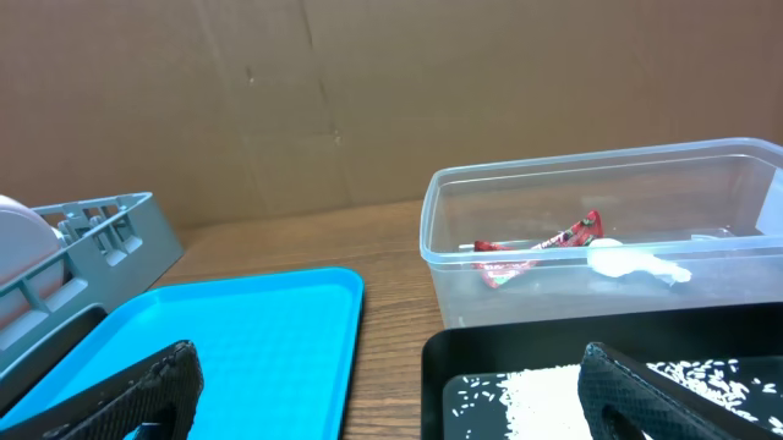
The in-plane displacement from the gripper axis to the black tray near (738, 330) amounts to 244 mm to the right and 115 mm down.
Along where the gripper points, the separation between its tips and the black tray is 148 mm.
